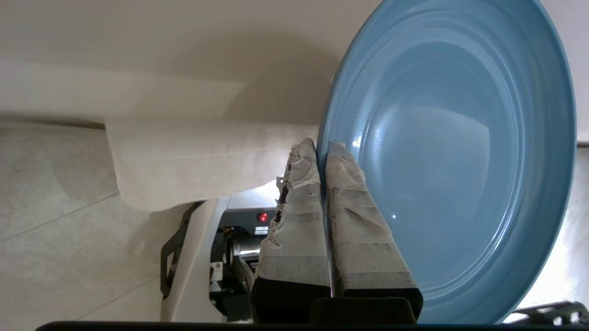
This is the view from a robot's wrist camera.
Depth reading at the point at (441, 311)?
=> Around 7.0 inches.
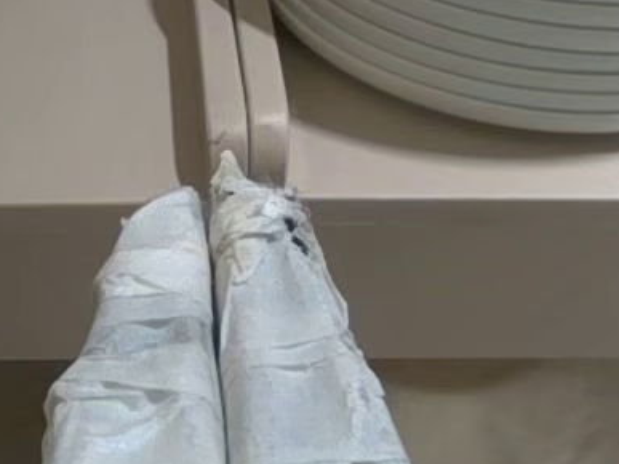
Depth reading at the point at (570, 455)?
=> Around 26.4 inches.
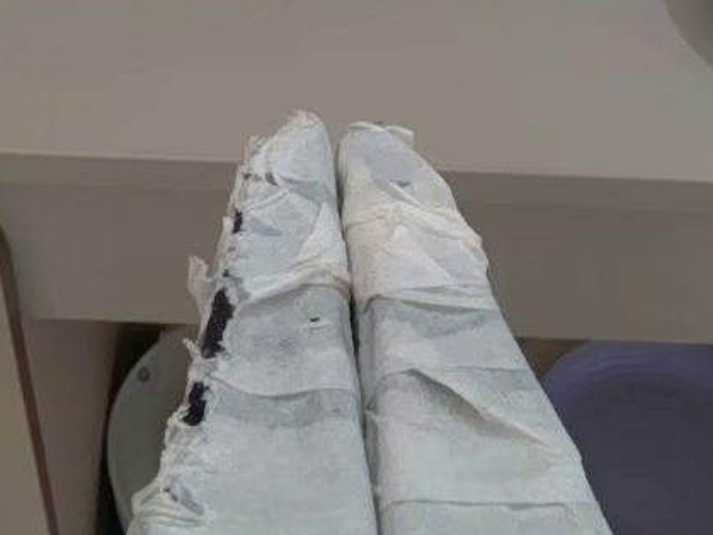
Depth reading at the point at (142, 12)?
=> Around 16.4 inches.
